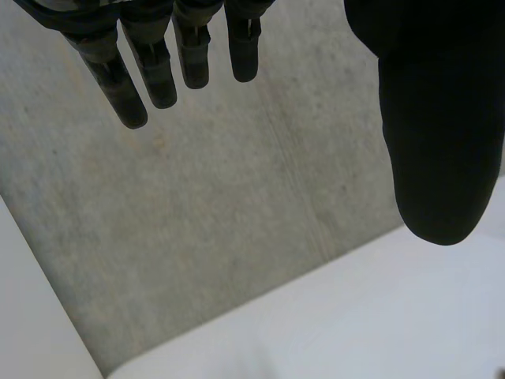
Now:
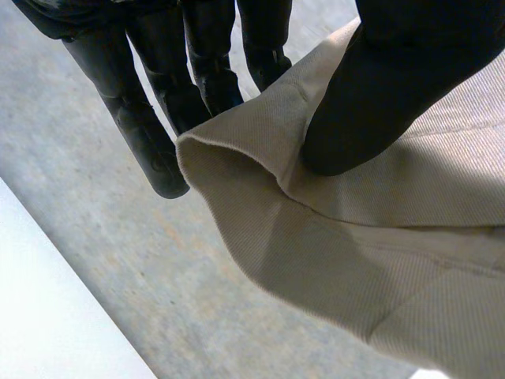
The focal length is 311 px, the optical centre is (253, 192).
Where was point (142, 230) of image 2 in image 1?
[38, 59]
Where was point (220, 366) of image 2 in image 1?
[90, 231]
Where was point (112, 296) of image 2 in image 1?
out of view
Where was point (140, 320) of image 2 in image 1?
[10, 159]
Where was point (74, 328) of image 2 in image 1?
out of view
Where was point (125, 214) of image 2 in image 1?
[19, 32]
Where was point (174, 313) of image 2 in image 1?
[54, 163]
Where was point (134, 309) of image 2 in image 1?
[6, 144]
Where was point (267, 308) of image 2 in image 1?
[158, 191]
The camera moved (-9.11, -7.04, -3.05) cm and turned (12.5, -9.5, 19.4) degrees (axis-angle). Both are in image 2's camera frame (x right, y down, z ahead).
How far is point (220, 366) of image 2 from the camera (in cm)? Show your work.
Match in image 1: (90, 231)
Lens distortion: small
With the camera's turn undone = (90, 231) rotated by (-12.5, 9.5, -19.4) degrees = (175, 342)
Shift in x = 175 − 220 = -45 px
Pixels from centre = 175 − 253 = -78 px
Depth = (focal length × move right − pixels from centre × move ahead) ÷ shift = (311 × (-9.11) − (-78) × (-3.05)) ÷ (-45) = (-2833.21 − 237.9) ÷ (-45) = -3071.11 ÷ (-45) = 68.2 cm
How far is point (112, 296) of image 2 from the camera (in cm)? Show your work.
Match in image 1: out of view, so can't triangulate
Estimated depth ≈ 68.7 cm
